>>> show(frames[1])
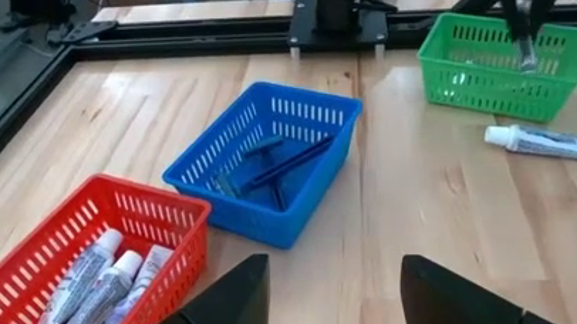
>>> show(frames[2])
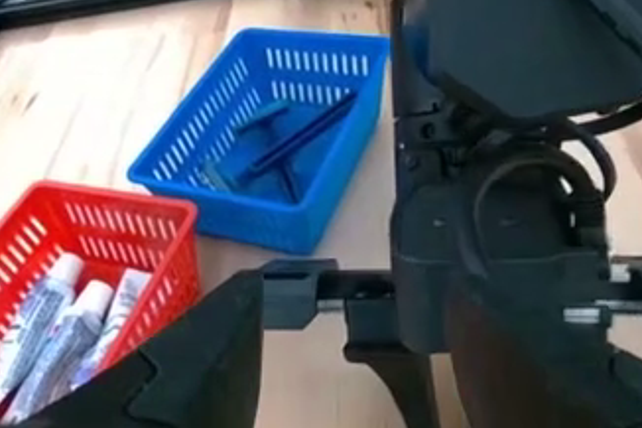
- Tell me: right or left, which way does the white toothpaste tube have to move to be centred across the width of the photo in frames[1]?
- Left.
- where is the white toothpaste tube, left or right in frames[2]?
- Left.
